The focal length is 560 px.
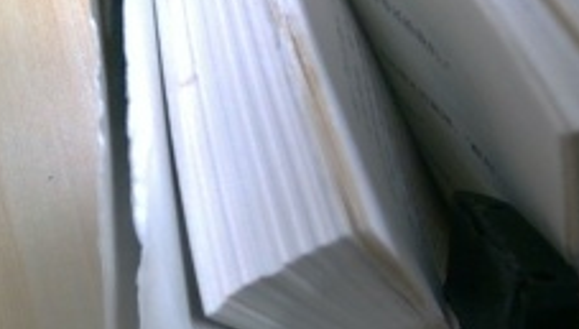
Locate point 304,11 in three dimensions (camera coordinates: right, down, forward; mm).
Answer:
(2, -21, 77)

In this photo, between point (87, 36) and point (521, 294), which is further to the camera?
point (87, 36)

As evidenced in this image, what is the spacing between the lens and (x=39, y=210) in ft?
0.60

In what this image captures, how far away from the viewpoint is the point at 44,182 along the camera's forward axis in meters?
0.19

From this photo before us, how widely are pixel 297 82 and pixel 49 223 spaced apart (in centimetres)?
14.0

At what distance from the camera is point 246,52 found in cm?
7.5

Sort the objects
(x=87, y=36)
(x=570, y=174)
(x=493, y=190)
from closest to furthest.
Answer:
1. (x=570, y=174)
2. (x=493, y=190)
3. (x=87, y=36)

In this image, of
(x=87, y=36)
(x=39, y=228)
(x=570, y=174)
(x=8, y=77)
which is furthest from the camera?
(x=87, y=36)

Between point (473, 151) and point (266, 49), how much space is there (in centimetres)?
3.7

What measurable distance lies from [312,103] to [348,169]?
10 mm

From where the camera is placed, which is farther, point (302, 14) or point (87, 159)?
point (87, 159)

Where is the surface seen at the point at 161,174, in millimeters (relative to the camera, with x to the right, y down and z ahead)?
(-16, 1, 72)

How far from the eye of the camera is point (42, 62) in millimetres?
214

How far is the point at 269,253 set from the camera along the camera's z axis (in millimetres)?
64

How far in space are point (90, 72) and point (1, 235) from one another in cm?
7.4

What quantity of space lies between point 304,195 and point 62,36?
0.19m

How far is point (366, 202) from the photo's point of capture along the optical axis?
0.06 m

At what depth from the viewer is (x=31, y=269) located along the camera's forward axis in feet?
0.57

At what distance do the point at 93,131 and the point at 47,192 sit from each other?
0.098 ft

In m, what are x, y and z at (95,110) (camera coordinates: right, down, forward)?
(-0.072, -0.019, 0.212)

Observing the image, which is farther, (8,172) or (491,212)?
(8,172)

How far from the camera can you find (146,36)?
0.08 meters

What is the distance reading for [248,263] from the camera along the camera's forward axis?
6.4 centimetres
